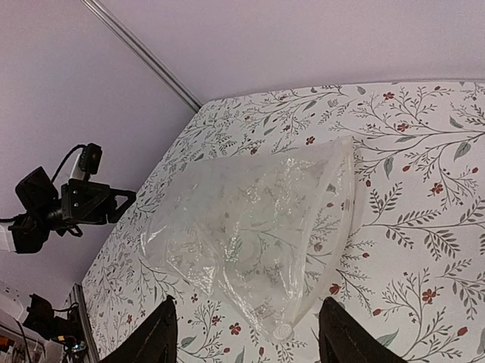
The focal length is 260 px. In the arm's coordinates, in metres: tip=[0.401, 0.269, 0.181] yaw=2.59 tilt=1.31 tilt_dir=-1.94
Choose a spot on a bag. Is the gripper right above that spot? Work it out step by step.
Bag: at (253, 228)
Spot straight below the gripper: (355, 344)
Offset right in the picture ≈ -0.103 m
Offset up in the picture ≈ 0.182 m
Picture right, in the arm's axes = (cos(yaw), sin(yaw)) = (cos(2.59), sin(2.59)) = (-0.852, 0.524)
Picture up, in the arm's axes = (-sin(yaw), cos(yaw)) = (-0.524, -0.852)
Move = offset right × picture right + offset up × picture up = -0.103 × (-0.852, 0.524) + 0.182 × (-0.524, -0.852) = (-0.008, -0.209) m
Goal = tip + move = (0.401, 0.269) + (-0.008, -0.209) = (0.393, 0.060) m
Length of the move = √((-0.008)² + (-0.209)²) = 0.209 m
Lined up (within 0.02 m)? 0.209 ≥ 0.02, so no
